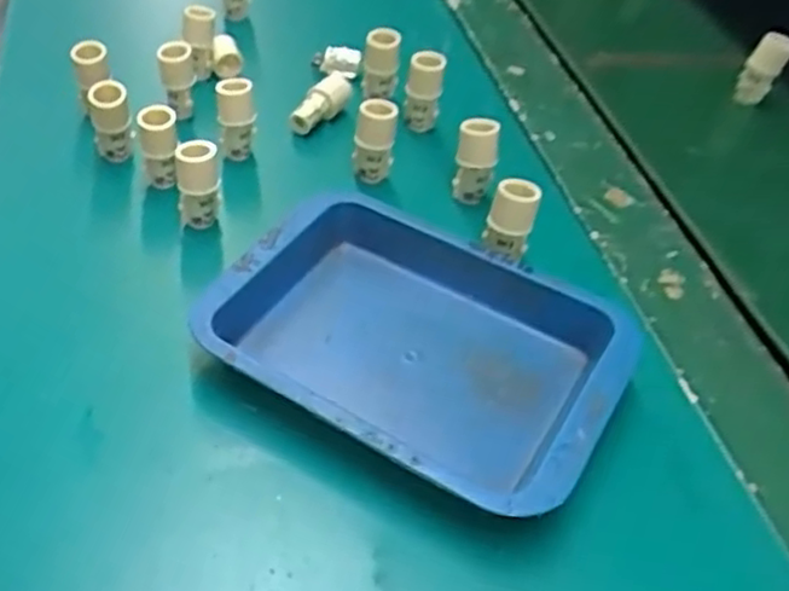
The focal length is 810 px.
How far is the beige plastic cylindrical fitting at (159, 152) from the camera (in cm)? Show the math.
Endpoints: (155, 104), (159, 189)
Real size ≈ 4.3 cm
Apparent size = √((159 − 155)² + (189 − 104)²) = 85 px
Depth = focal length × real size / apparent size = 810 × 4.3 / 85 = 41.0 cm
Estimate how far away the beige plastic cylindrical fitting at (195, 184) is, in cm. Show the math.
Endpoints: (196, 139), (201, 229)
Real size ≈ 4.3 cm
Apparent size = √((201 − 196)² + (229 − 139)²) = 90 px
Depth = focal length × real size / apparent size = 810 × 4.3 / 90 = 38.7 cm
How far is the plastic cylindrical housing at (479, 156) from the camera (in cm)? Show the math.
Endpoints: (482, 117), (470, 205)
Real size ≈ 4.5 cm
Apparent size = √((482 − 470)² + (205 − 117)²) = 89 px
Depth = focal length × real size / apparent size = 810 × 4.5 / 89 = 41.0 cm
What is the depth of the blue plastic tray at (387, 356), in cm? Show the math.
Endpoints: (238, 257), (597, 444)
Real size ≈ 16.6 cm
Apparent size = √((597 − 238)² + (444 − 257)²) = 405 px
Depth = focal length × real size / apparent size = 810 × 16.6 / 405 = 33.2 cm
